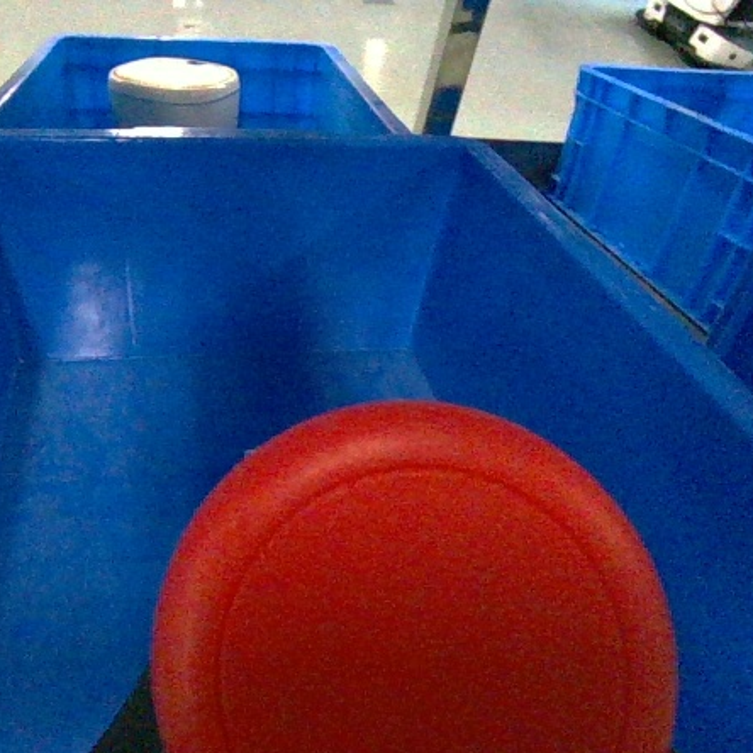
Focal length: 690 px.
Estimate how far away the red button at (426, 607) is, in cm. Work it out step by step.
Actual size ≈ 4.8 cm
Opposite edges: (156, 607), (667, 607)
Size in the image = 667 − 156 = 511 px
Distance = focal length × actual size ÷ size in the image = 690 × 4.8 ÷ 511 = 6.5 cm
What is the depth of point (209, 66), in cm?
76.0
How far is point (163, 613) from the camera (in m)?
0.065
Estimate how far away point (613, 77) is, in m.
0.826
